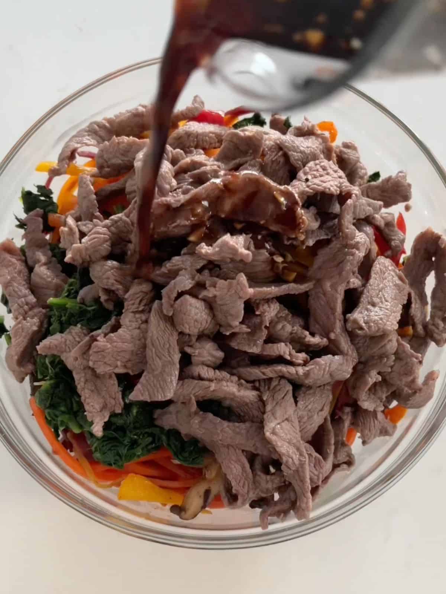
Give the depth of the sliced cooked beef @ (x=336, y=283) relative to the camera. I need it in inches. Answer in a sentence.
Seen from the camera, the sliced cooked beef @ (x=336, y=283) lies at a depth of 15.6 inches.
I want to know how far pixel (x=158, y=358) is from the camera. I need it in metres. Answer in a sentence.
The distance from the camera to pixel (x=158, y=358) is 0.386 metres.
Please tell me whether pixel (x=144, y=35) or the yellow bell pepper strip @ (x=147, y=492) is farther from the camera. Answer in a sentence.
For pixel (x=144, y=35) versus the yellow bell pepper strip @ (x=147, y=492), the deeper object is pixel (x=144, y=35).
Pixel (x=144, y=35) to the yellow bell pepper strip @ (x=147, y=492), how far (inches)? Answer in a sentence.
The distance separating pixel (x=144, y=35) and the yellow bell pepper strip @ (x=147, y=492) is roughly 12.4 inches.
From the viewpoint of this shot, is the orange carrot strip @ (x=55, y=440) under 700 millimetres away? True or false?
True.
